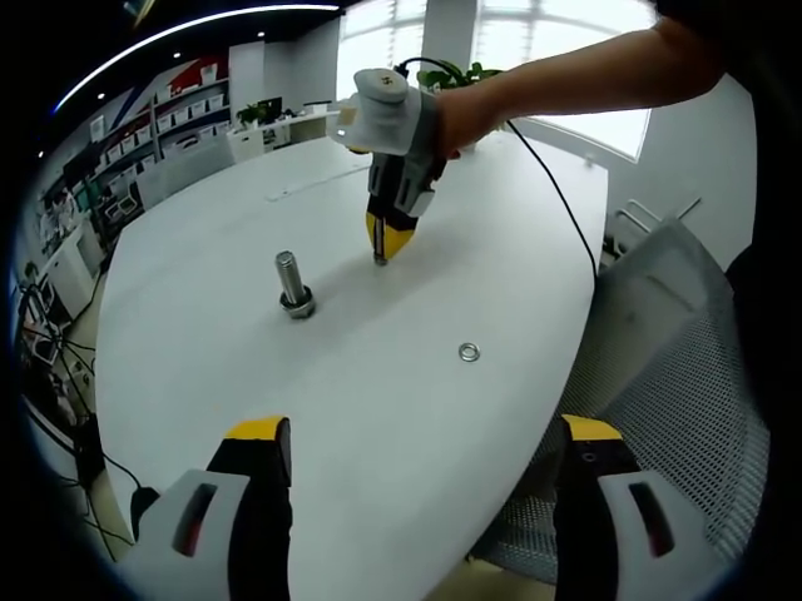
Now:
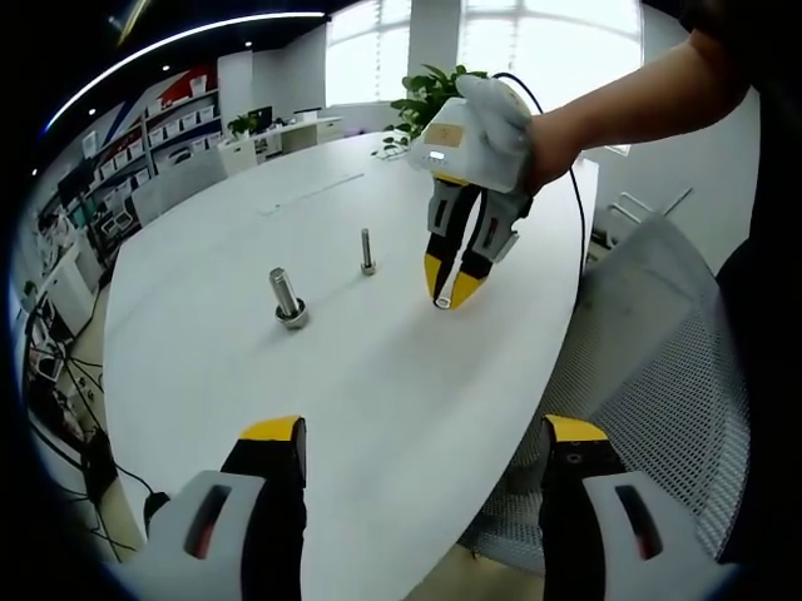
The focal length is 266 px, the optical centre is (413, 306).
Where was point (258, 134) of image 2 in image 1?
[267, 124]
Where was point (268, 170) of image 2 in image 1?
[276, 158]
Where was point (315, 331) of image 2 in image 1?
[321, 320]
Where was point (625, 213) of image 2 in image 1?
[634, 220]
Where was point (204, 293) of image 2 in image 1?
[205, 277]
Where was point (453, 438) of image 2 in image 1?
[468, 440]
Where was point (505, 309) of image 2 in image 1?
[521, 307]
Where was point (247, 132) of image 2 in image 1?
[256, 121]
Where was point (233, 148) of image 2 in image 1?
[241, 137]
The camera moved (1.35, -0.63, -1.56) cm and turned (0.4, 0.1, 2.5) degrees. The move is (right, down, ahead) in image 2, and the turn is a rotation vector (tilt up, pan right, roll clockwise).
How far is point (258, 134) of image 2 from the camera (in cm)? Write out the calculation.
In image 1: (267, 124)
Lens distortion: too large to triangulate
Depth ≈ 214.2 cm
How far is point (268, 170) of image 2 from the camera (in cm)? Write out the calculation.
In image 1: (276, 158)
Lens distortion: too large to triangulate
Depth ≈ 75.5 cm
